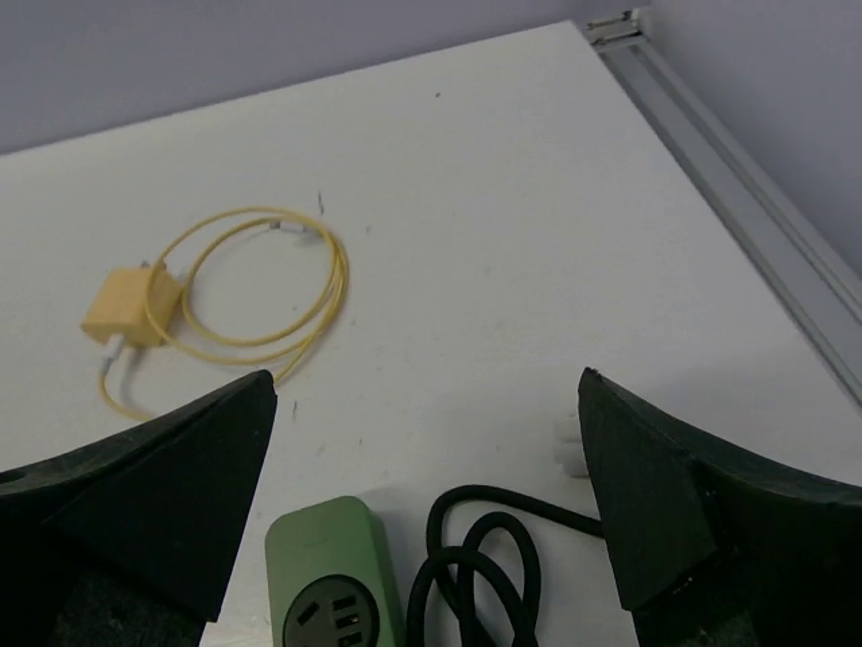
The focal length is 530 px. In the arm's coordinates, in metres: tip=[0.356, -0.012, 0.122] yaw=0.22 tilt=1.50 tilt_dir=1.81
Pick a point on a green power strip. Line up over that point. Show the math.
Green power strip: at (333, 592)
Going straight down, the gripper lands at: (470, 508)
Gap right in the picture ≈ -0.050 m
Gap up in the picture ≈ -0.039 m
Picture right, in the arm's axes = (cos(yaw), sin(yaw)) = (cos(0.22), sin(0.22)) = (0.976, 0.218)
Picture up, in the arm's axes = (-sin(yaw), cos(yaw)) = (-0.218, 0.976)
Move = gap right × picture right + gap up × picture up = -0.050 × (0.976, 0.218) + (-0.039) × (-0.218, 0.976) = (-0.040, -0.049) m
Target = tip + move = (0.356, -0.012) + (-0.040, -0.049) = (0.316, -0.061) m
Length of the move = √((-0.040)² + (-0.049)²) = 0.063 m
Lined up to begin with (within 0.02 m)? 0.063 ≥ 0.02, so no
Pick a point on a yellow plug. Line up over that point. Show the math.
Yellow plug: at (115, 313)
Going straight down, the gripper lands at: (470, 508)
Gap right in the picture ≈ -0.203 m
Gap up in the picture ≈ 0.109 m
Picture right, in the arm's axes = (cos(yaw), sin(yaw)) = (cos(0.22), sin(0.22)) = (0.976, 0.218)
Picture up, in the arm's axes = (-sin(yaw), cos(yaw)) = (-0.218, 0.976)
Move = gap right × picture right + gap up × picture up = -0.203 × (0.976, 0.218) + 0.109 × (-0.218, 0.976) = (-0.222, 0.062) m
Target = tip + move = (0.356, -0.012) + (-0.222, 0.062) = (0.134, 0.050) m
Length of the move = √((-0.222)² + 0.062²) = 0.230 m
Lined up to begin with (within 0.02 m)? 0.230 ≥ 0.02, so no
